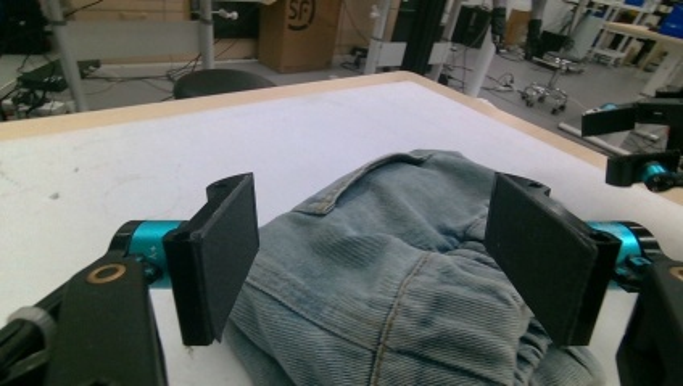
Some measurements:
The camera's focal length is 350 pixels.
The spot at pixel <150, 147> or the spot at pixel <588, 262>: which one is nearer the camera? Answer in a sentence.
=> Pretty sure it's the spot at pixel <588, 262>.
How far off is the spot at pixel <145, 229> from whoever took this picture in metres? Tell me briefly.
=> Roughly 0.079 metres from the viewpoint.
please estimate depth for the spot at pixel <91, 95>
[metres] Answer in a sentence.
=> I'd estimate 1.775 metres.
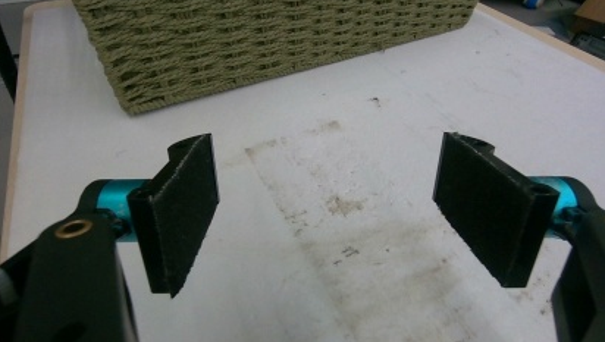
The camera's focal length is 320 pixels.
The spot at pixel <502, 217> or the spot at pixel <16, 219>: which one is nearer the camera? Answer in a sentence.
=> Pretty sure it's the spot at pixel <502, 217>.
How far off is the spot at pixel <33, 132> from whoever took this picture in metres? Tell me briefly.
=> Roughly 0.229 metres from the viewpoint.
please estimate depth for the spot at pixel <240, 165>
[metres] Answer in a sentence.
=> I'd estimate 0.215 metres.
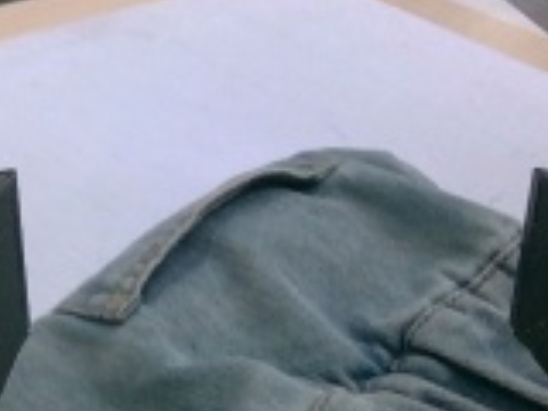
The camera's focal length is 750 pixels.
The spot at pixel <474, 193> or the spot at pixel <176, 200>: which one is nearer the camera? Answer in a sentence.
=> Pretty sure it's the spot at pixel <176, 200>.
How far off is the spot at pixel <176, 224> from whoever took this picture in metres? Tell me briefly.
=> Roughly 0.218 metres from the viewpoint.
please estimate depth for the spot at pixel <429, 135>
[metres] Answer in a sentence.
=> I'd estimate 0.423 metres.
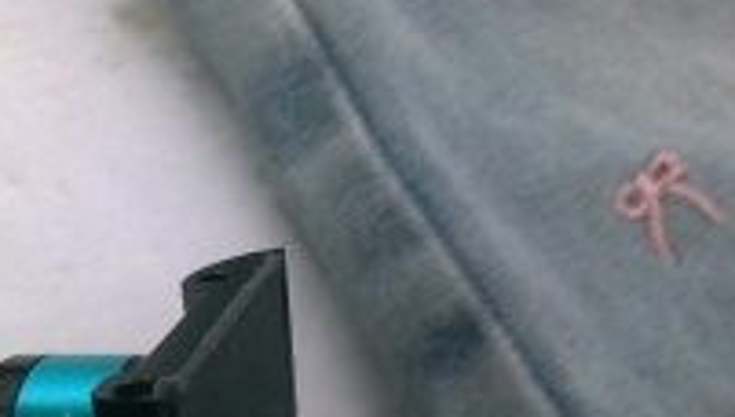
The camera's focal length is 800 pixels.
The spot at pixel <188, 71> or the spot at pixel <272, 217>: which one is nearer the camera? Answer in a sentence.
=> Pretty sure it's the spot at pixel <272, 217>.
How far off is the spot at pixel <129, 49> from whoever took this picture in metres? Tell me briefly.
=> Roughly 0.150 metres from the viewpoint.
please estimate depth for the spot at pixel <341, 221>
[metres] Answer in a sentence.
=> I'd estimate 0.104 metres.
